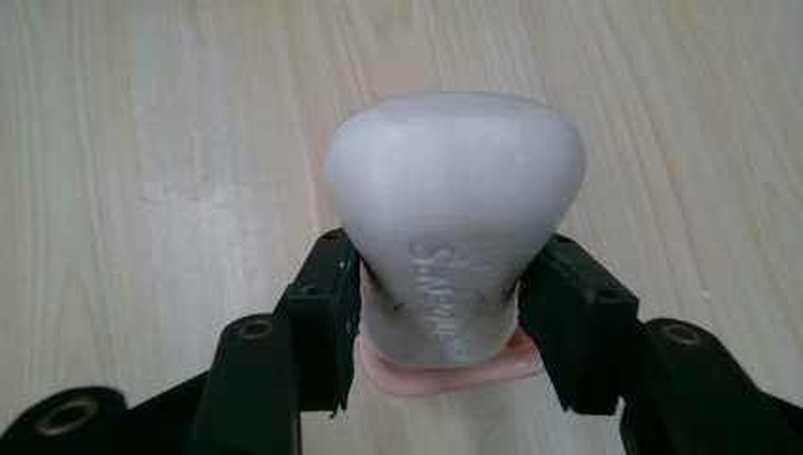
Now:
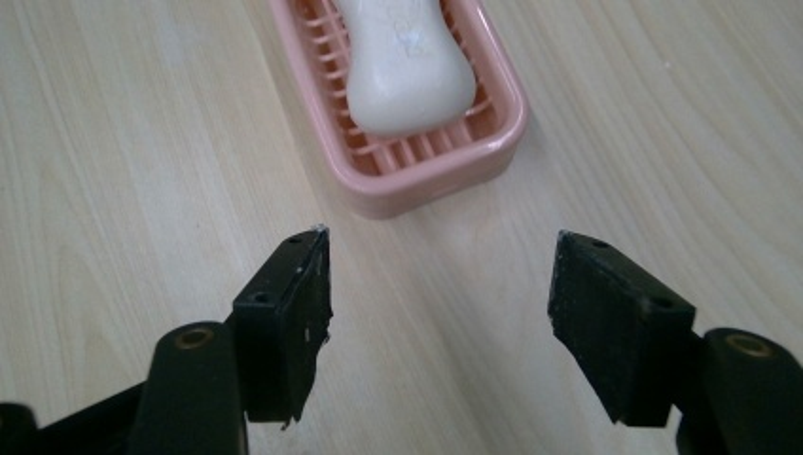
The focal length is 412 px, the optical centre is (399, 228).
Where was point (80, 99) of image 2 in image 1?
[117, 199]
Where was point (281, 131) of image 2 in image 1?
hidden
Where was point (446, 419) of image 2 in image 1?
out of view
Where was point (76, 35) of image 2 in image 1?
[127, 127]
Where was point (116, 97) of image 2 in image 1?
[154, 205]
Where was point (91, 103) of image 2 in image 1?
[128, 205]
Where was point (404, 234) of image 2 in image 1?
[416, 418]
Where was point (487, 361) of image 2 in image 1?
out of view
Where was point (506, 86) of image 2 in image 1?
hidden
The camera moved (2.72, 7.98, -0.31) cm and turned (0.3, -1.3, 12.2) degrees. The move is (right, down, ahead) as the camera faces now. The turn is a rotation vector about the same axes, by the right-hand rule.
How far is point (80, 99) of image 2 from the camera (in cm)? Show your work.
Same point in image 1: (117, 199)
Lens distortion: small
With the camera's turn undone = (117, 199) rotated by (-0.3, 1.3, -12.2) degrees = (131, 260)
Parallax in y = 260 − 99 = 161 px
Pixels from centre = 260 − 228 = 32 px
Depth = (focal length × move down − pixels from centre × move ahead) ÷ parallax = (412 × 7.98 − 32 × (-0.31)) ÷ 161 = (3287.76 − (-9.92)) ÷ 161 = 3297.68 ÷ 161 = 20.5 cm
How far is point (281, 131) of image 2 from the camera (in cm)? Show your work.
Same point in image 1: hidden, so can't triangulate
Depth by eye ≈ 19.7 cm
